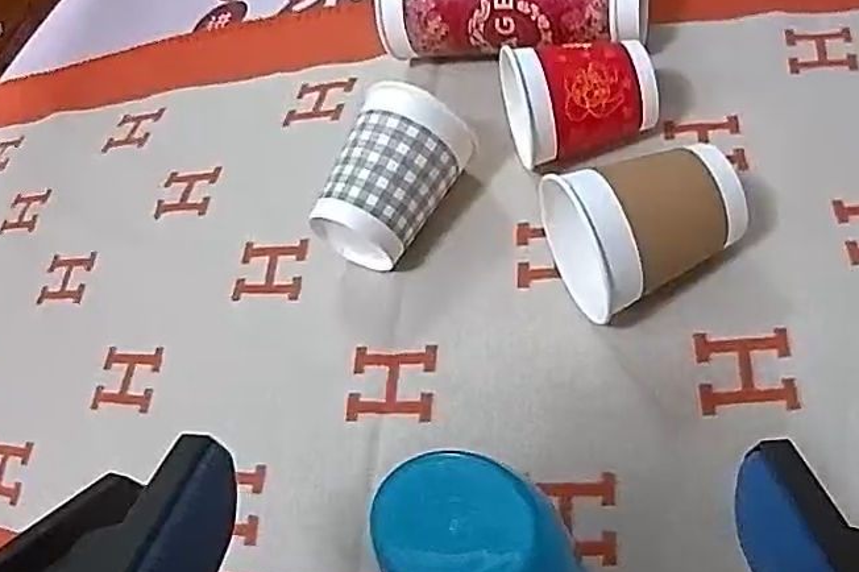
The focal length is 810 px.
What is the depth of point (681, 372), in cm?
36.8
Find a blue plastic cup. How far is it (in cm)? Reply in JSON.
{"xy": [481, 555], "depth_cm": 23.8}
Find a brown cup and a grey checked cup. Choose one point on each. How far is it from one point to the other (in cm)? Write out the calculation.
Brown cup: pixel (642, 223), depth ~ 35.6 cm
Grey checked cup: pixel (391, 173), depth ~ 42.1 cm
Difference across the image ~ 12.1 cm
Depth difference = 42.1 - 35.6 = 6.5 cm
Distance = sqrt(difference across the image**2 + depth difference**2) = sqrt(12.1**2 + 6.5**2) = 13.7 cm
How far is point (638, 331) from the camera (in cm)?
38.8
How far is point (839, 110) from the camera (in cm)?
44.4
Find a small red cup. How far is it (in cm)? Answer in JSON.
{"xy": [577, 102], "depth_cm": 42.8}
